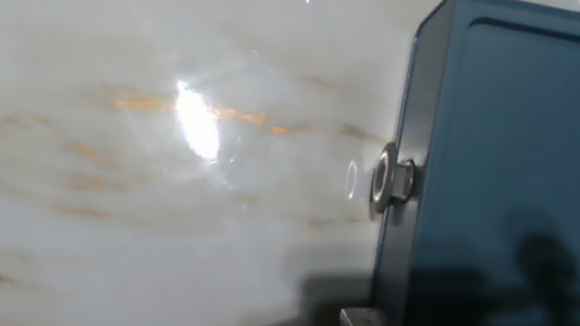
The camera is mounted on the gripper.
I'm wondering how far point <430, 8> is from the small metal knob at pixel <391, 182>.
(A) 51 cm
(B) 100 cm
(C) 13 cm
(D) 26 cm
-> (C) 13 cm
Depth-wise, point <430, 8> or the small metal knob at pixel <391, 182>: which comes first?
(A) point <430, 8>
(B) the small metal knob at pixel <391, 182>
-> (B) the small metal knob at pixel <391, 182>
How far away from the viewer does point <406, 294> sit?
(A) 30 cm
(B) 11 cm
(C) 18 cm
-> (A) 30 cm
